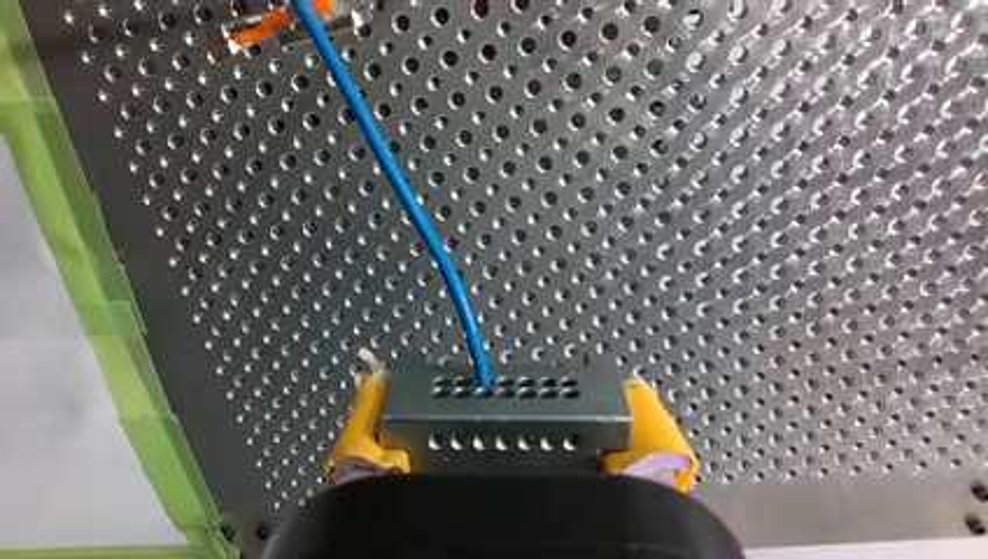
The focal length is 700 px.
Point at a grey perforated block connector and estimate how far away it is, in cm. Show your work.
Position in the image: (539, 422)
Edge pixels: (383, 418), (630, 418)
Apparent size = 630 - 383 = 247 px
True size ≈ 4.4 cm
Distance from the camera = focal length · true size / apparent size = 700 · 4.4 / 247 = 12.5 cm
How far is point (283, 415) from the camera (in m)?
0.478
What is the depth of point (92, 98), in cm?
38.2
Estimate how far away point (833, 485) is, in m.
0.462
